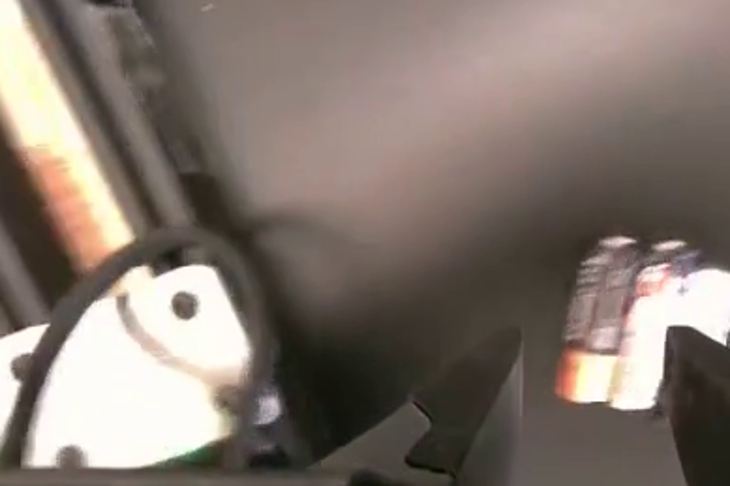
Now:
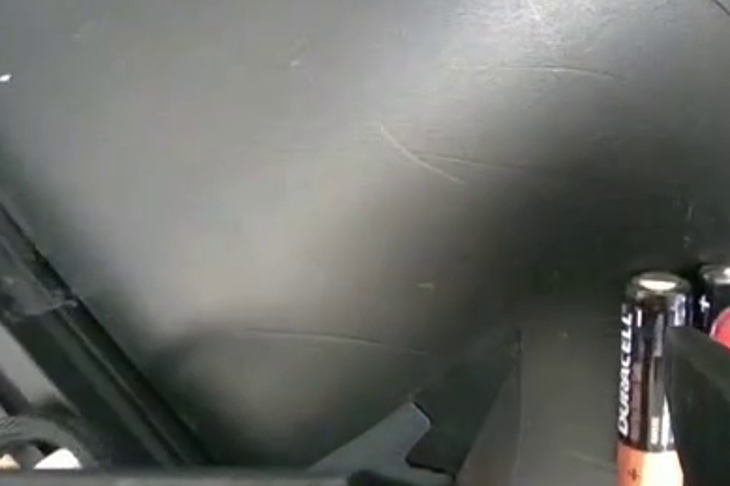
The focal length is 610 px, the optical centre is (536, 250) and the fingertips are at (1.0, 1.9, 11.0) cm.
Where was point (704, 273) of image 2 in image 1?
[653, 239]
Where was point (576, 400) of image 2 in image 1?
[538, 308]
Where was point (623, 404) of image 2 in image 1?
[576, 318]
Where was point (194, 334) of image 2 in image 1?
[282, 214]
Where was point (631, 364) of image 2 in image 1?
[587, 293]
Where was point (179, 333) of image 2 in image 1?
[272, 210]
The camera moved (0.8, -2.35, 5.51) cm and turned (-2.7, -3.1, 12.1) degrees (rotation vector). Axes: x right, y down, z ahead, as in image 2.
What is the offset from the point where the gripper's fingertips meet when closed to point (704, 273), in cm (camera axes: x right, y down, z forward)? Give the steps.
In image 1: (653, 239)
Lens distortion: small
With the camera's turn undone = (653, 239) rotated by (2.7, 3.1, -12.1) degrees = (680, 182)
Disparity in y = 182 - 273 = -91 px
Pixels from centre = 182 - 250 = -68 px
Depth = (focal length * move down - pixels from centre * move ahead) / disparity = (610 * (-2.35) - (-68) * 5.51) / (-91) = (-1433.5 - (-374.68)) / (-91) = -1058.82 / (-91) = 11.6 cm
Right of the camera = (x - centre x) * depth / focal length = (704 - 536) * 11.6 / 610 = 3.2 cm
Down from the camera = (y - centre y) * depth / focal length = (273 - 250) * 11.6 / 610 = 0.4 cm
Offset = (right, down, depth) - fingertips = (3.2, 0.4, 11.6) - (1.0, 1.9, 11.0) = (2.2, -1.5, 0.6) cm
Would closing now pinch that exact spot? maybe
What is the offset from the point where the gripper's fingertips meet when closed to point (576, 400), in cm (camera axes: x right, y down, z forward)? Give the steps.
In image 1: (538, 308)
Lens distortion: small
With the camera's turn undone = (538, 308) rotated by (2.7, 3.1, -12.1) degrees = (580, 274)
Disparity in y = 274 - 400 = -126 px
Pixels from centre = 274 - 250 = 24 px
Depth = (focal length * move down - pixels from centre * move ahead) / disparity = (610 * (-2.35) - 24 * 5.51) / (-126) = (-1433.5 - 132.24) / (-126) = -1565.74 / (-126) = 12.4 cm
Right of the camera = (x - centre x) * depth / focal length = (576 - 536) * 12.4 / 610 = 0.8 cm
Down from the camera = (y - centre y) * depth / focal length = (400 - 250) * 12.4 / 610 = 3.0 cm
Offset = (right, down, depth) - fingertips = (0.8, 3.0, 12.4) - (1.0, 1.9, 11.0) = (-0.2, 1.1, 1.4) cm
Would closing now pinch that exact spot? maybe
